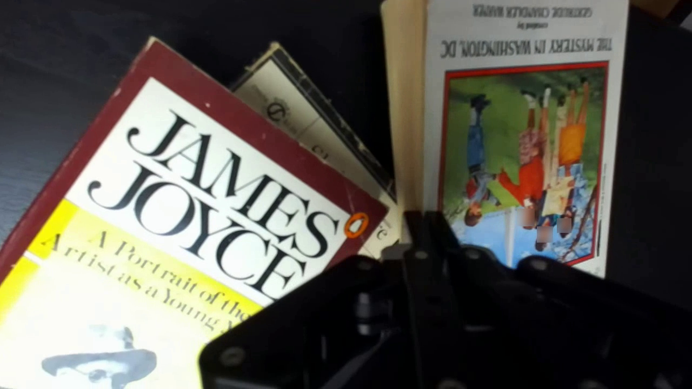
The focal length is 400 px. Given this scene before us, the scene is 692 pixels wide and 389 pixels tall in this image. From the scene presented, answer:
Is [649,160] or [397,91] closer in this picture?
[397,91]

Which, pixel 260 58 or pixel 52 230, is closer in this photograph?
pixel 52 230

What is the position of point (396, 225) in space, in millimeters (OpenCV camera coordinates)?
(20, 12, 168)

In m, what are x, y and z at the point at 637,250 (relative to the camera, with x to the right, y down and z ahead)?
(0.181, 0.034, 0.249)

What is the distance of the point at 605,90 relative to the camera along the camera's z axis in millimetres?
177

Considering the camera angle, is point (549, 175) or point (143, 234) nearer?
point (143, 234)

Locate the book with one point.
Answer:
(532, 135)

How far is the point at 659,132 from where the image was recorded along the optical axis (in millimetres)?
231

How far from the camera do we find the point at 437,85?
0.15 meters

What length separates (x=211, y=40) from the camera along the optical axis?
0.16 m

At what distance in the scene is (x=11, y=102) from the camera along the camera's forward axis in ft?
0.47

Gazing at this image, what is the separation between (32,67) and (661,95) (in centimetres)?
30.3

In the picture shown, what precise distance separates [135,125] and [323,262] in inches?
3.25

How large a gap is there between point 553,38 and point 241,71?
0.13 meters

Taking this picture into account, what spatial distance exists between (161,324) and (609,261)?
24.8 centimetres

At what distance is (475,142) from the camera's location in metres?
0.16

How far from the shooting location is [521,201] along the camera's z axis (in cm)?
17.3

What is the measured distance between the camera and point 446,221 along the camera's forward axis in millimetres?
156
